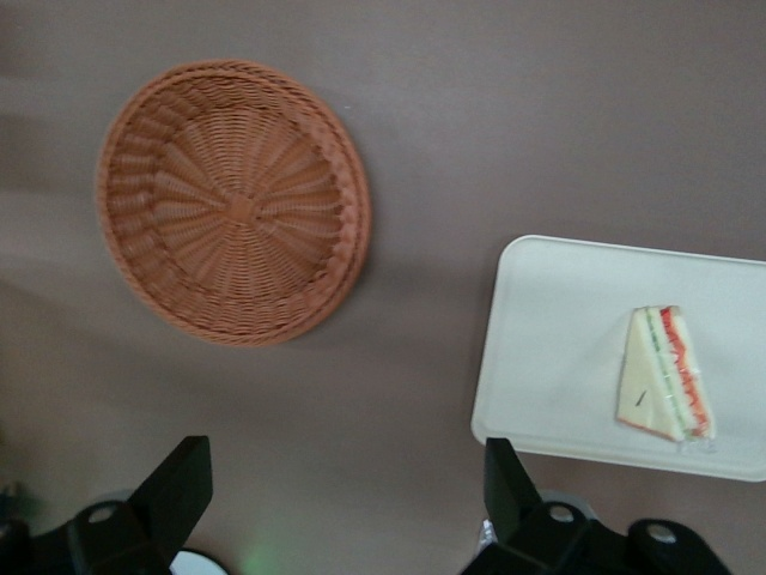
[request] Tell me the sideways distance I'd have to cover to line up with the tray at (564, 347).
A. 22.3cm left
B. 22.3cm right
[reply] B. 22.3cm right
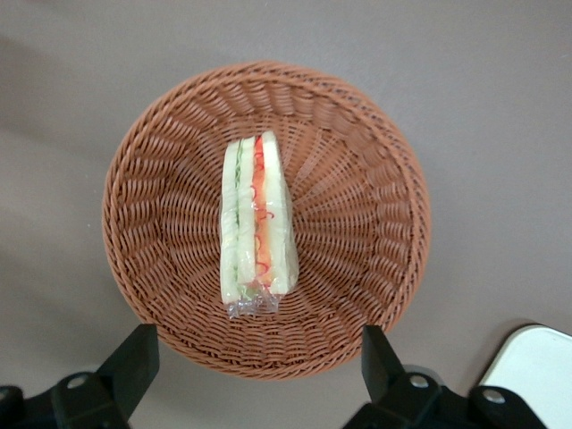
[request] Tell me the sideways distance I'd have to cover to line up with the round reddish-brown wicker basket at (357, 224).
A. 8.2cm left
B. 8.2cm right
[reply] B. 8.2cm right
